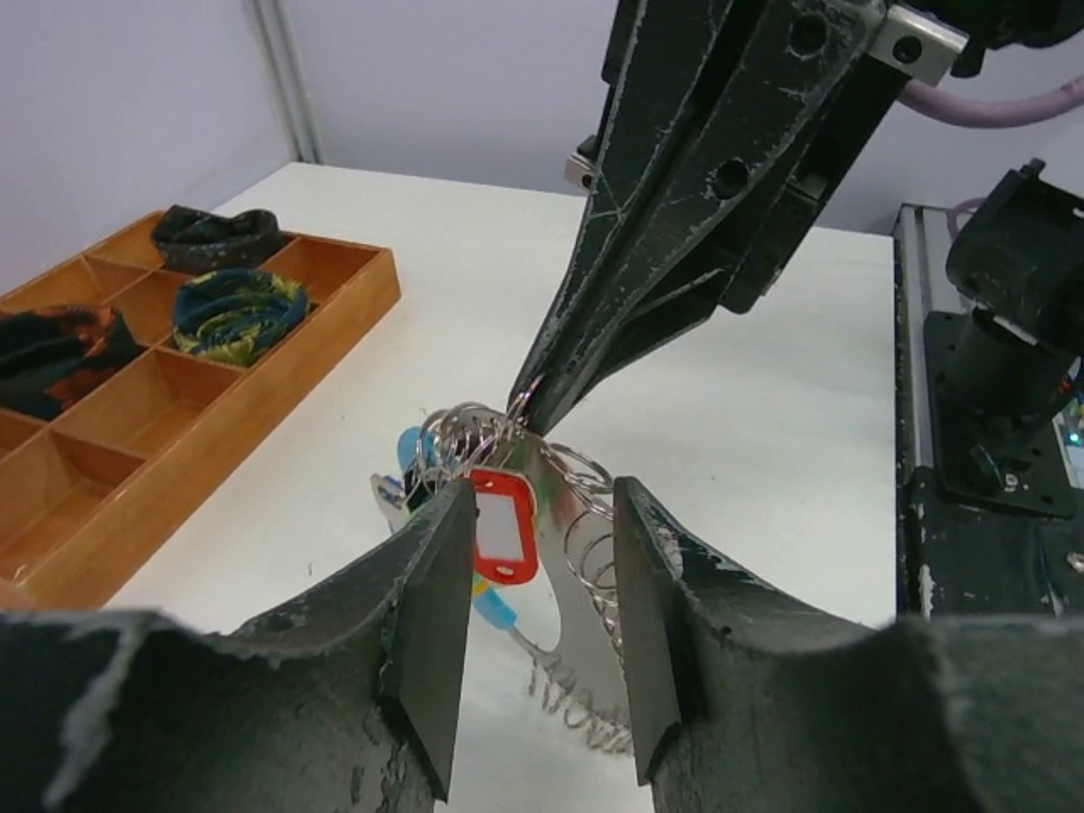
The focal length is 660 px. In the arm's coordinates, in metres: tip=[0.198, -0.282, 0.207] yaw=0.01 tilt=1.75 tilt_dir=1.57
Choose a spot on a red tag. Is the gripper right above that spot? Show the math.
Red tag: pixel (505, 551)
Where the gripper would land: (583, 807)
Gap right in the picture: about -0.015 m
Gap up in the picture: about 0.019 m
Picture right, in the arm's axes = (cos(yaw), sin(yaw)) = (cos(0.01), sin(0.01)) = (1.000, 0.010)
Picture up, in the arm's axes = (-sin(yaw), cos(yaw)) = (-0.010, 1.000)
Move = gap right * picture right + gap up * picture up = -0.015 * (1.000, 0.010) + 0.019 * (-0.010, 1.000) = (-0.015, 0.019) m
Target = tip + move = (0.198, -0.282) + (-0.015, 0.019) = (0.183, -0.263) m
Length of the move = sqrt((-0.015)^2 + 0.019^2) = 0.024 m
Lined up (within 0.02 m)? 0.024 >= 0.02, so no
